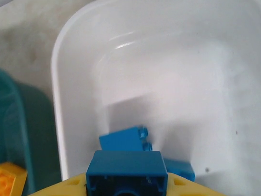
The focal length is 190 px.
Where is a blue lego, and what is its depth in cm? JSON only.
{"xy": [126, 181], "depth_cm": 7.7}
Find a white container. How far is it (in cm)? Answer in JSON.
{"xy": [68, 71], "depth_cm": 16.7}
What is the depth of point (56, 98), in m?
0.154
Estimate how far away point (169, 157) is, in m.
0.194
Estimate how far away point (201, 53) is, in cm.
18.8
